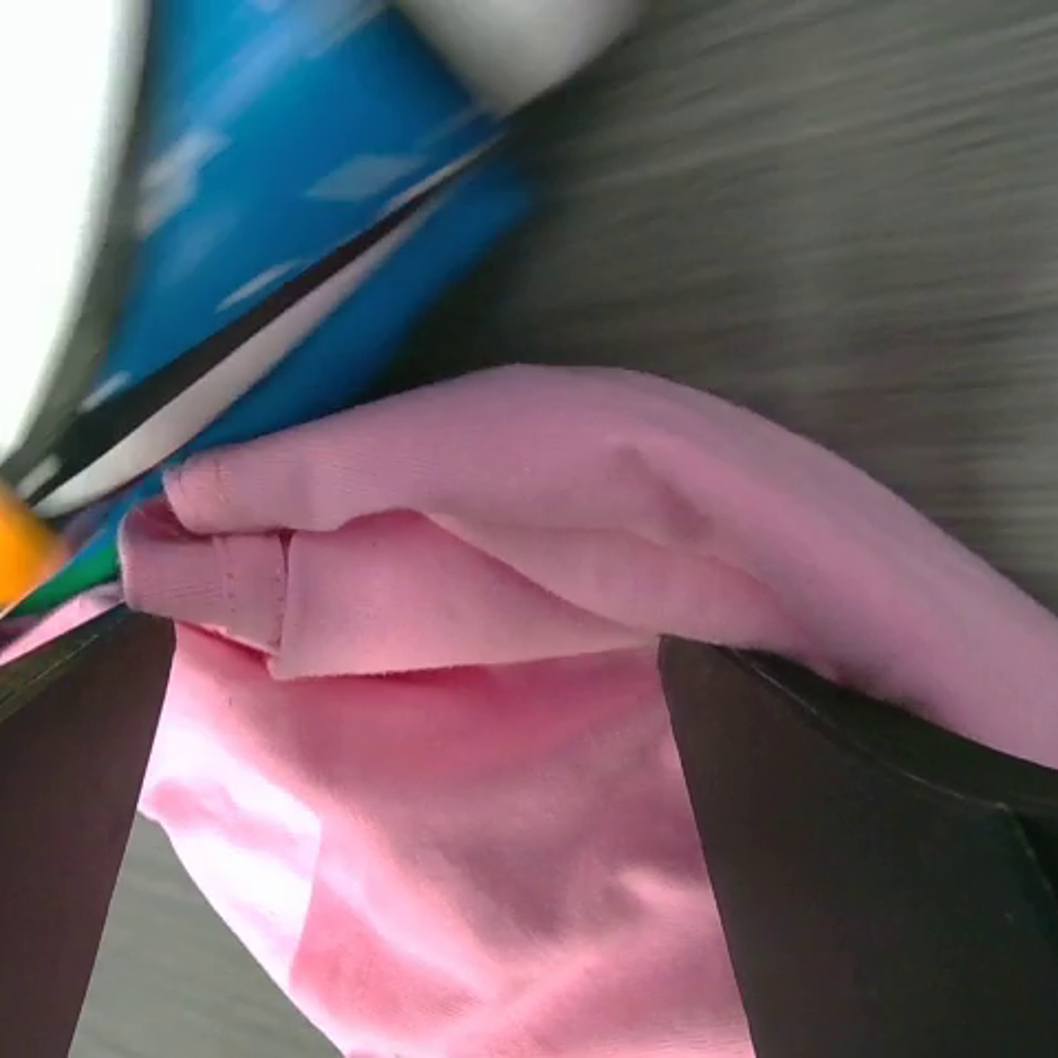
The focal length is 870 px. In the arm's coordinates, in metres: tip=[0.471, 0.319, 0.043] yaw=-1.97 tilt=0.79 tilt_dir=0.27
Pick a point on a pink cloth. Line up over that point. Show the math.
Pink cloth: pixel (413, 781)
Spot straight below the gripper: (412, 632)
Gap right in the picture ≈ 0.002 m
Gap up in the picture ≈ -0.027 m
Picture right, in the arm's axes = (cos(yaw), sin(yaw)) = (cos(-1.97), sin(-1.97)) = (-0.389, -0.921)
Picture up, in the arm's axes = (-sin(yaw), cos(yaw)) = (0.921, -0.389)
Move = gap right × picture right + gap up × picture up = 0.002 × (-0.389, -0.921) + (-0.027) × (0.921, -0.389) = (-0.026, 0.009) m
Target = tip + move = (0.471, 0.319) + (-0.026, 0.009) = (0.445, 0.328) m
Distance to move = √((-0.026)² + 0.009²) = 0.028 m
Lined up before the move (within 0.02 m)? 0.028 ≥ 0.02, so no
